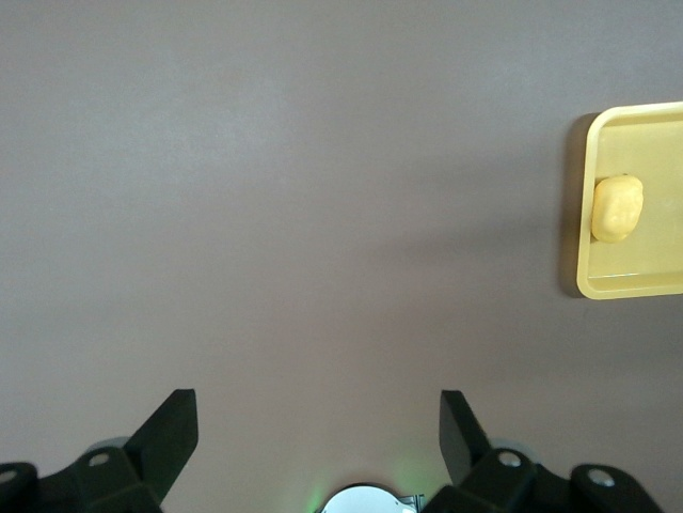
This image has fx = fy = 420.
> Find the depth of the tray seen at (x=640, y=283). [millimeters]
601 millimeters
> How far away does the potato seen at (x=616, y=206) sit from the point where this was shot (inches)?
21.3 inches
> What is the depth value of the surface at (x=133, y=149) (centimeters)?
56.5 centimeters
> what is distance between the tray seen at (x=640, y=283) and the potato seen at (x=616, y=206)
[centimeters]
14.2 centimeters
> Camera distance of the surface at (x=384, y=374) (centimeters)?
65.0 centimeters
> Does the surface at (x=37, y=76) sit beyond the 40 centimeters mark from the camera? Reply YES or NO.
YES
